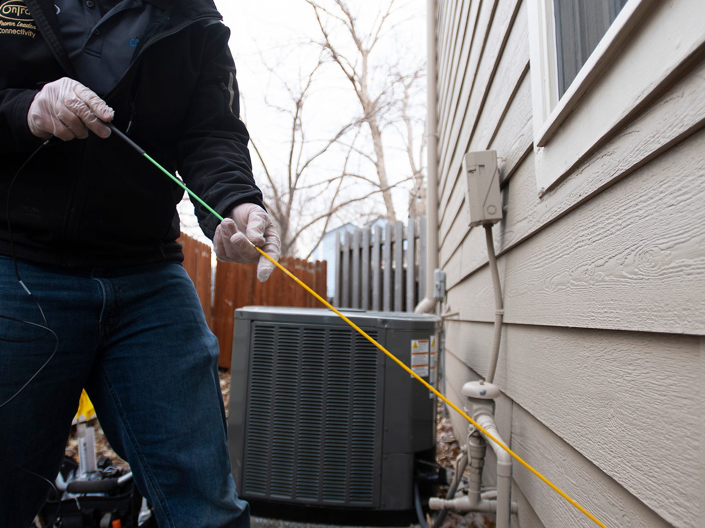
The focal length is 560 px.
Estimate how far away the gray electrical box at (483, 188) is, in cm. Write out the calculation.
Opposite edges: (480, 151), (486, 224)
Physical size ≈ 25.1 cm
Size in pixels = √((486 - 480)² + (224 - 151)²) = 73 px
Depth = focal length · physical size / size in pixels = 560 · 25.1 / 73 = 192.5 cm
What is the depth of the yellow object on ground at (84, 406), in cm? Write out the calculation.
Opposite edges: (83, 389), (73, 423)
Physical size ≈ 16.2 cm
Size in pixels = √((83 - 73)² + (423 - 389)²) = 35 px
Depth = focal length · physical size / size in pixels = 560 · 16.2 / 35 = 259.2 cm
